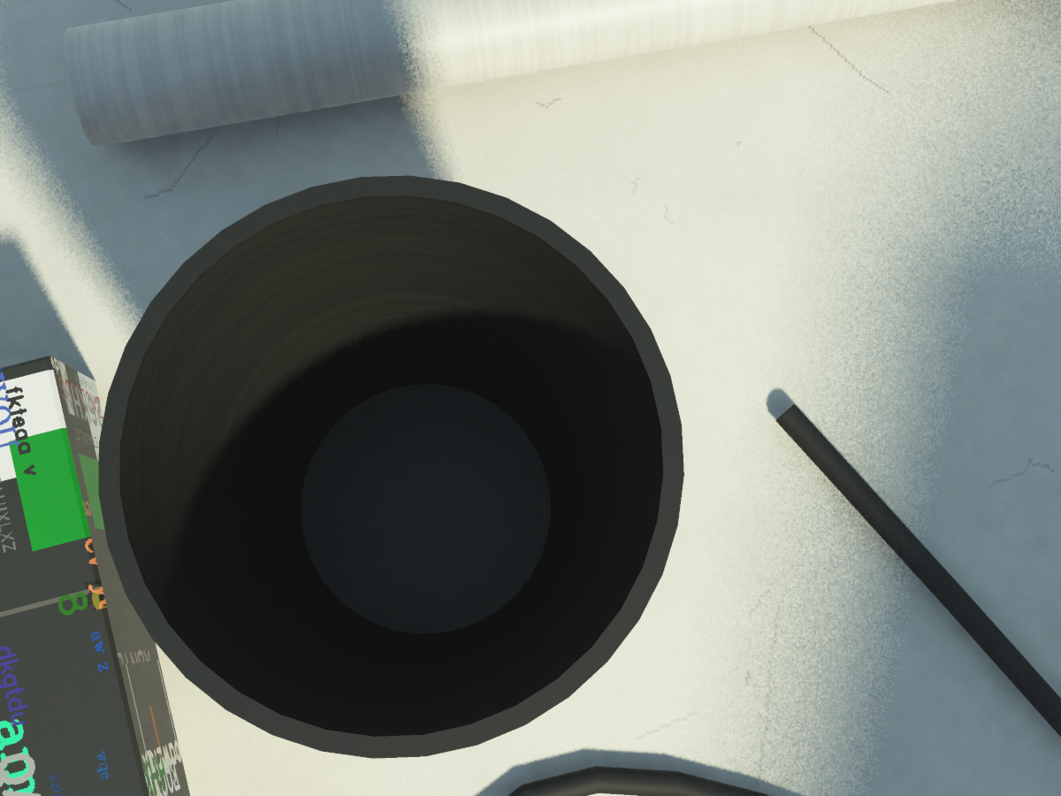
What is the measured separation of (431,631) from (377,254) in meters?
0.101

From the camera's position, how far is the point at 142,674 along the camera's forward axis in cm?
30.2

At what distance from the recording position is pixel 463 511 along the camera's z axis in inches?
12.68

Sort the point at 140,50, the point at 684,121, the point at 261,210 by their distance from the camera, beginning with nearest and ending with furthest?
the point at 261,210 < the point at 140,50 < the point at 684,121

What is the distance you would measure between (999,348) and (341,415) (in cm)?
14.3

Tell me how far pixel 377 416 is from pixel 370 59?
0.074 meters

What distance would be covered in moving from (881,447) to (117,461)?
17.5 cm

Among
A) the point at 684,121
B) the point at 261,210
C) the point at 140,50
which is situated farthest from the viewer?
the point at 684,121

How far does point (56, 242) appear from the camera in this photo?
332 mm

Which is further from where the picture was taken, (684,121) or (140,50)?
(684,121)

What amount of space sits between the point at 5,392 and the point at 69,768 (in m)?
0.071

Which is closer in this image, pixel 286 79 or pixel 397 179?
pixel 397 179

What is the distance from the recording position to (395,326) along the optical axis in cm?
28.5

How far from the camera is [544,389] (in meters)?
0.287

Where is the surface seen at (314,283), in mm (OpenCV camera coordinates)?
(-35, -19, 251)

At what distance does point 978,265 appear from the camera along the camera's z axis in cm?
33.6

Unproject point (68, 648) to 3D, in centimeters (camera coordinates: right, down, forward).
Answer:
(-8.6, 4.7, 28.6)

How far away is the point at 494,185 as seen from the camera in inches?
13.22

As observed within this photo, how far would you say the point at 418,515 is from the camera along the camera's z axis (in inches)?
12.67

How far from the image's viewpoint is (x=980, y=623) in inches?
12.59

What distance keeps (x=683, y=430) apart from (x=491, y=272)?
9.4 centimetres

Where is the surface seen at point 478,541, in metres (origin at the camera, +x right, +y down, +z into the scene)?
(-0.011, 0.030, 0.321)

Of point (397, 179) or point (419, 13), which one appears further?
point (419, 13)
